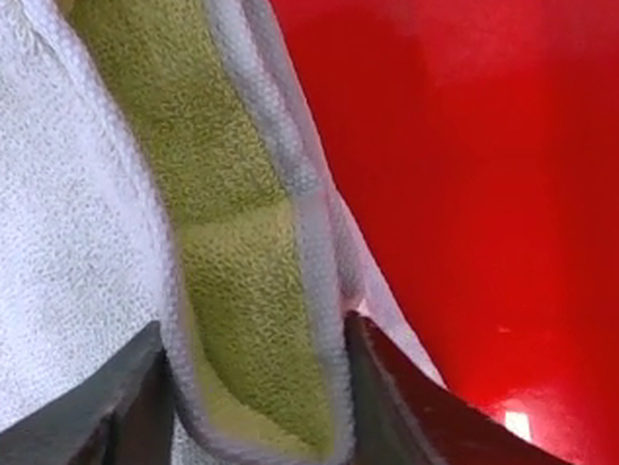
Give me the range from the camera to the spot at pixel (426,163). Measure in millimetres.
Around 195 mm
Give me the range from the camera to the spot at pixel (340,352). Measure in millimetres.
Around 137 mm
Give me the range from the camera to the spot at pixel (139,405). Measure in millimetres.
Around 99 mm
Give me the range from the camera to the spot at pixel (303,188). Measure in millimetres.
Around 142 mm
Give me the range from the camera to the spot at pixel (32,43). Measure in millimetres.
Around 138 mm
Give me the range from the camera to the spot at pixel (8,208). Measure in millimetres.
Around 160 mm
